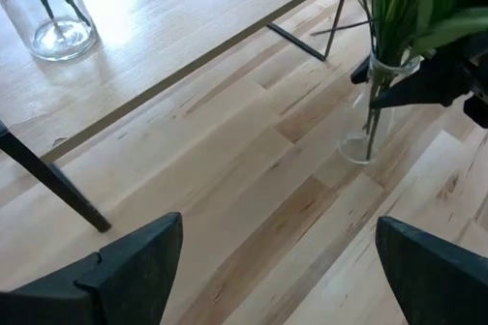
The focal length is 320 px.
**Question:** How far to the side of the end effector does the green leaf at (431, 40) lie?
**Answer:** Just about 5.1 in to the right.

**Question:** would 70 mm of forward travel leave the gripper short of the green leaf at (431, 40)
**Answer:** Yes.

